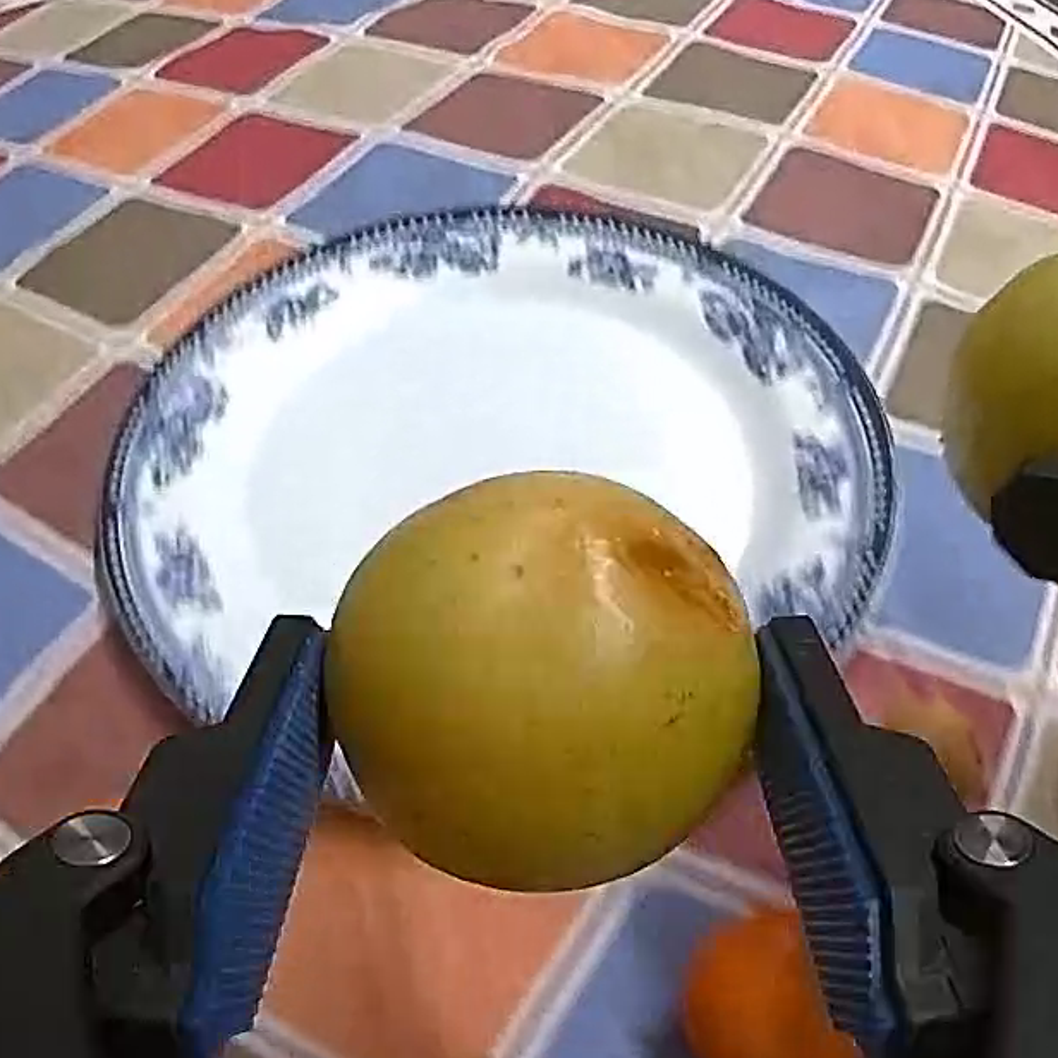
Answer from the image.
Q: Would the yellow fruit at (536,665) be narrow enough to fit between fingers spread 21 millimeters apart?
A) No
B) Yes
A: A)
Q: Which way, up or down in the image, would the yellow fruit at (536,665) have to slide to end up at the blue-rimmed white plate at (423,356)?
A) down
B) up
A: B)
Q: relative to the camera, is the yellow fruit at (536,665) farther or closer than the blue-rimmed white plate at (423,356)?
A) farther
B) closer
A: B)
